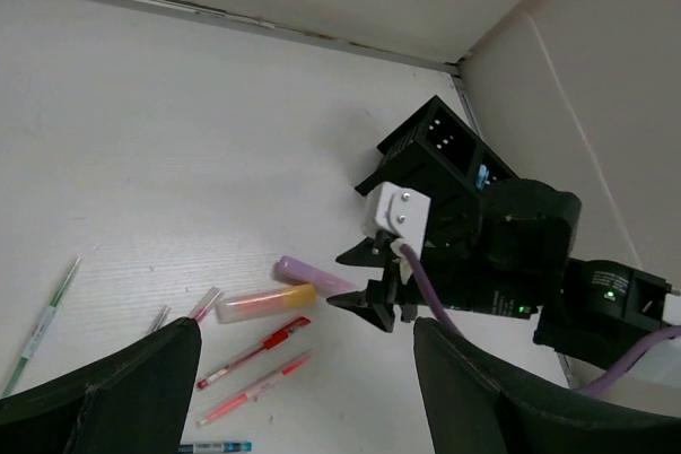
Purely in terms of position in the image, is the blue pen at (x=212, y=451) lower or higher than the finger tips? Lower.
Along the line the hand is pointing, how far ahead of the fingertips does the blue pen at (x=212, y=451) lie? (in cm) 5.5 cm.
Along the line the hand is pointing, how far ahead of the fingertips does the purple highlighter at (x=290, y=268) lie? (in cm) 25.5 cm.
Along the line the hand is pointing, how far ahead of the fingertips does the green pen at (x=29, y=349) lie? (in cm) 10.7 cm.
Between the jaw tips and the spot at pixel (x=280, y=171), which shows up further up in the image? The spot at pixel (x=280, y=171).
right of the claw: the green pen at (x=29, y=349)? No.
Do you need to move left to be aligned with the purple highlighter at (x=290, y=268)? Yes.
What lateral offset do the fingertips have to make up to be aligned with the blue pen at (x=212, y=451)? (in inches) 3.9 in left.
